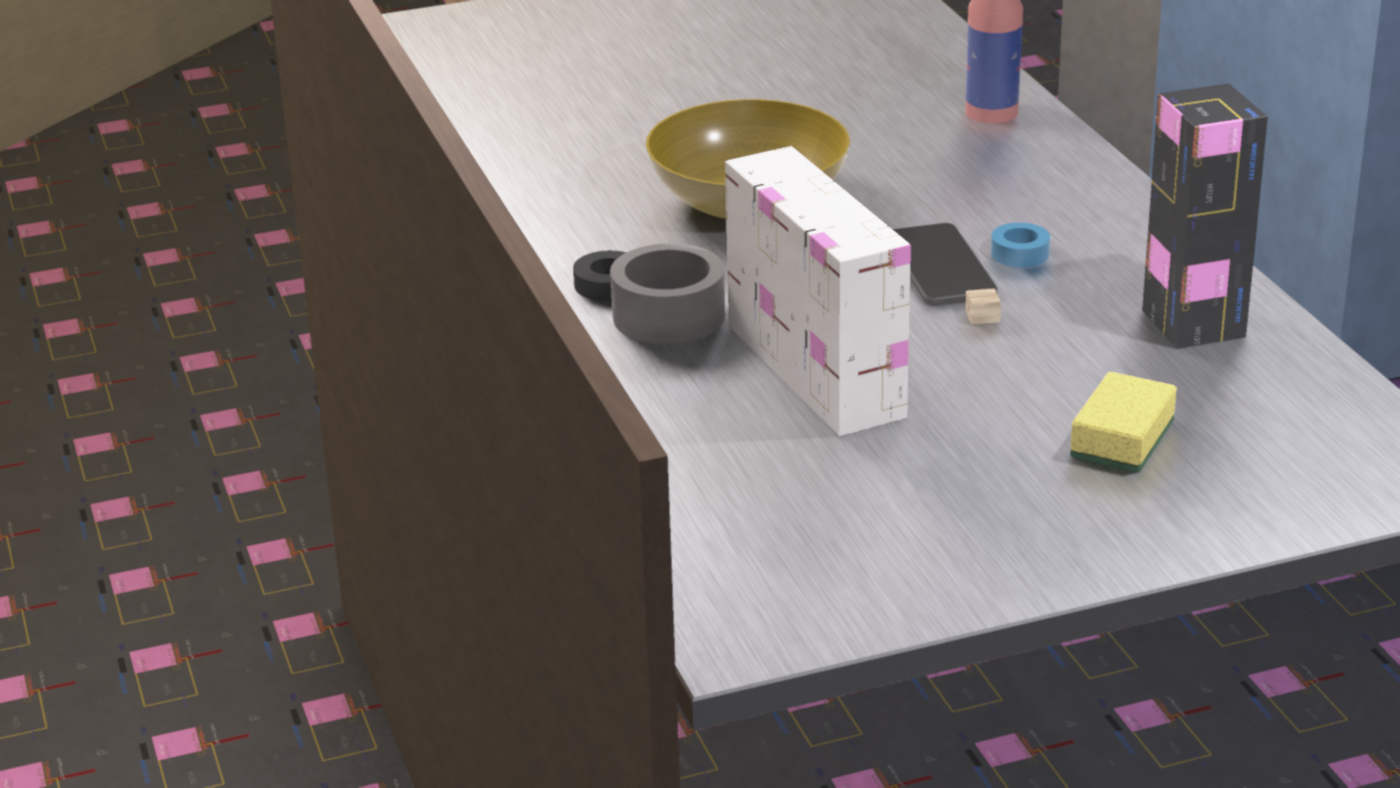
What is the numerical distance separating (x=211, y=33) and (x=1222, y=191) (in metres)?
3.155

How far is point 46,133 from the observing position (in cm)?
457.9

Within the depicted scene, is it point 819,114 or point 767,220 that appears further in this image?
point 819,114

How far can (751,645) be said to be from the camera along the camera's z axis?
1836mm

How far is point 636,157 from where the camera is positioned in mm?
2552

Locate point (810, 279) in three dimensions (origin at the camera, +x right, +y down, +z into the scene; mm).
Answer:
(90, -93, 2058)

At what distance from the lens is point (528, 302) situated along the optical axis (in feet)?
6.176

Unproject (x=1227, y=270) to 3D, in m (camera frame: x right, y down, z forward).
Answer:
(0.452, -0.106, 2.164)

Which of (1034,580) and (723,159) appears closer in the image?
(1034,580)

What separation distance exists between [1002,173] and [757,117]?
0.249 meters

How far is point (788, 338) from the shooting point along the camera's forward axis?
6.982ft

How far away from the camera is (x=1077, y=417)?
6.672 feet

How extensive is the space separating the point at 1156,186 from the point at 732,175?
36.6 centimetres

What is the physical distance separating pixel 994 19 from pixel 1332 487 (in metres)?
0.737

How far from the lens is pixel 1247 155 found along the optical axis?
2112mm

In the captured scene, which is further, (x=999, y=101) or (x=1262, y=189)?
(x=1262, y=189)

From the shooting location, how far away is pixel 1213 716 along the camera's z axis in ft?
9.978
